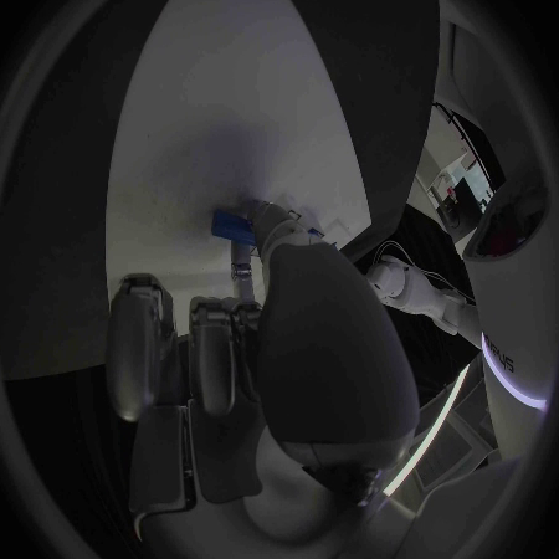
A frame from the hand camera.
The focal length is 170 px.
In this image, the depth of point (196, 225) is roughly 0.110 m.
From the viewpoint of this photo, point (208, 168) is 0.081 m away.
The z-distance from the camera to point (340, 134) is 0.104 m.
Between point (142, 219) and point (409, 241), the object deeper in the scene is point (409, 241).
